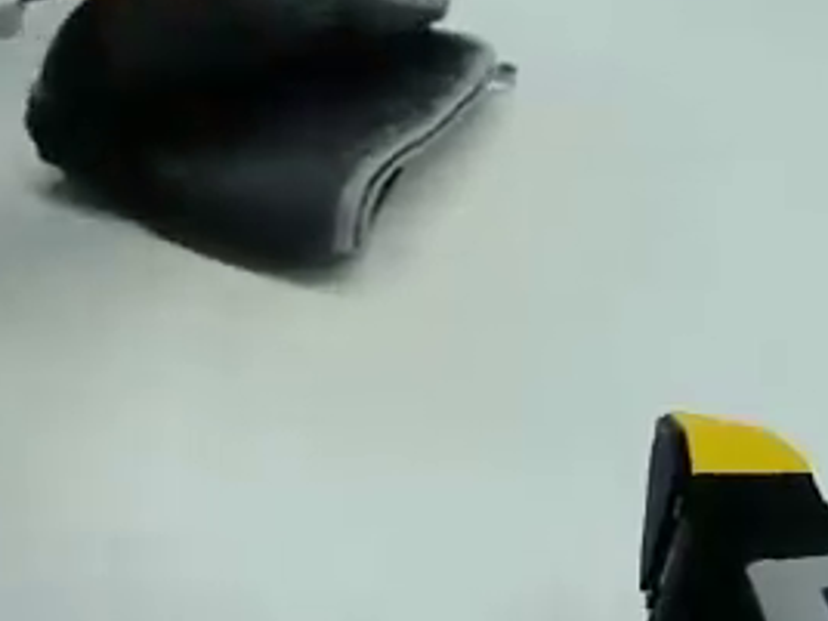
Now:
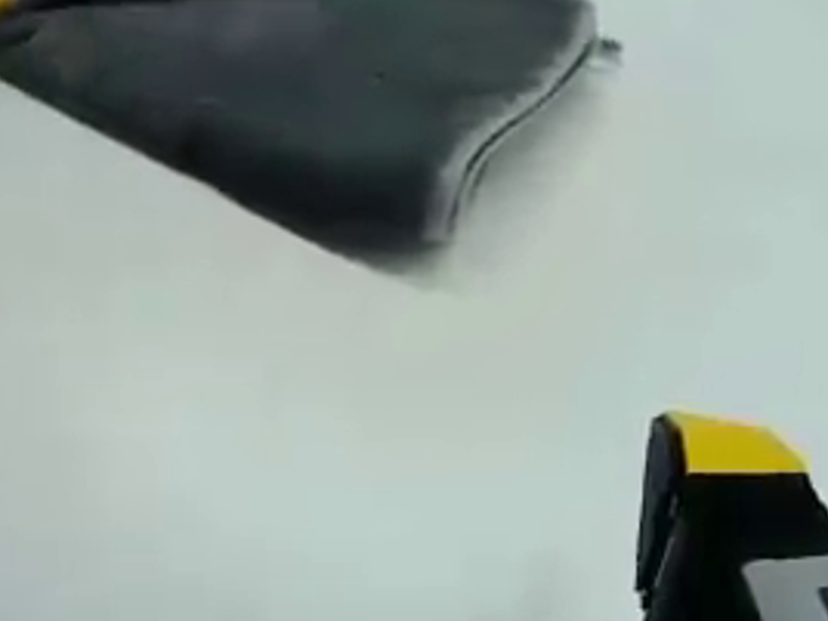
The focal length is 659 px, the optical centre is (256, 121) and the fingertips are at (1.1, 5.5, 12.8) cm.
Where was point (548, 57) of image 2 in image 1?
[444, 83]
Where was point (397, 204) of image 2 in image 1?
[302, 231]
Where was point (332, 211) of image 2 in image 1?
[242, 239]
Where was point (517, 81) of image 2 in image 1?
[413, 109]
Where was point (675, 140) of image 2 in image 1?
[574, 149]
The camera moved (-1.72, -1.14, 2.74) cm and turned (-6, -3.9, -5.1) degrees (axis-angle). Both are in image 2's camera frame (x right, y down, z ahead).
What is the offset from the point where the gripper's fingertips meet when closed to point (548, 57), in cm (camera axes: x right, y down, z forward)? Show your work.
In image 1: (444, 83)
Lens distortion: too large to triangulate
Depth: about 26.6 cm
Right of the camera: about 12.7 cm
Down from the camera: about -2.8 cm
From the fingertips = (right, down, depth) - fingertips = (12.7, -2.8, 26.6) - (1.1, 5.5, 12.8) = (11.6, -8.3, 13.8) cm
Between the fingers? no
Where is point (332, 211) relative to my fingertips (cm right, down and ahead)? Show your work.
In image 1: (242, 239)
Lens distortion: small
Corrected for the turn = (242, 239) rotated by (6, 3.9, 5.1) degrees = (279, 169)
Shift in x = 279 - 332 = -53 px
Pixels from centre = 279 - 256 = 23 px
Depth = (focal length * move right - pixels from centre * move ahead) / shift = (659 * (-1.72) - 23 * 2.74) / (-53) = (-1133.48 - 63.02) / (-53) = -1196.5 / (-53) = 22.6 cm
Right of the camera = (x - centre x) * depth / focal length = (332 - 256) * 22.6 / 659 = 2.6 cm
Down from the camera = (y - centre y) * depth / focal length = (211 - 121) * 22.6 / 659 = 3.1 cm
From the fingertips = (right, down, depth) - fingertips = (2.6, 3.1, 22.6) - (1.1, 5.5, 12.8) = (1.5, -2.4, 9.8) cm
Between the fingers? no
